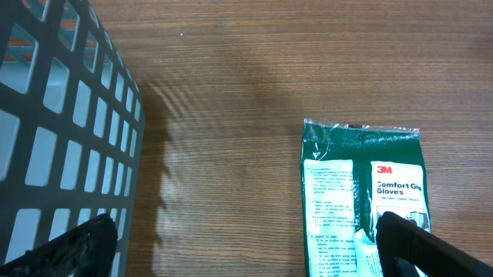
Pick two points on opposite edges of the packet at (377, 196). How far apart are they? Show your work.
Actual size: about 13.1 cm
Edges: (302, 198), (426, 196)
Size in pixels = sqrt((426 - 302)^2 + (198 - 196)^2) = 124 px
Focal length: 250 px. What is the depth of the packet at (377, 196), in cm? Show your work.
Distance from the camera = focal length * actual size / size in pixels = 250 * 13.1 / 124 = 26.4 cm
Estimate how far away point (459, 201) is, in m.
0.27
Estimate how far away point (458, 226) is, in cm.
26.4
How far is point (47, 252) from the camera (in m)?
0.06
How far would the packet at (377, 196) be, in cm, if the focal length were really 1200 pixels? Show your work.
Distance from the camera = focal length * actual size / size in pixels = 1200 * 13.1 / 124 = 126.8 cm
